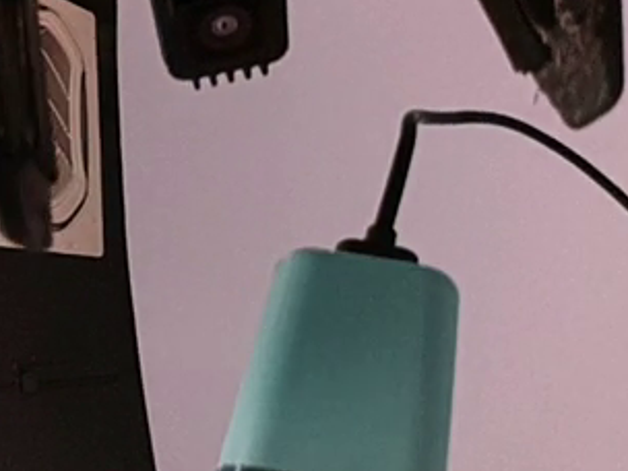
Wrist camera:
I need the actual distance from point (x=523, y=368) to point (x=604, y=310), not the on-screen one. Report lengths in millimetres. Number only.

92

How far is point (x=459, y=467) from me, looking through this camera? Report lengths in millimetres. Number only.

651

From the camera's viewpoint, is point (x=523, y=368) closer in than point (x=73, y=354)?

Yes

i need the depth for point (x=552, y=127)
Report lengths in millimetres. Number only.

628

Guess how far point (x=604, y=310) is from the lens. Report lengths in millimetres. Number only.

598

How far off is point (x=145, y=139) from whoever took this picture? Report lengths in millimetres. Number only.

858

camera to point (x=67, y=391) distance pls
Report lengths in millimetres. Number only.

2196

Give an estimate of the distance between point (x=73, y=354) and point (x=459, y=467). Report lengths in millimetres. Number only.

1845

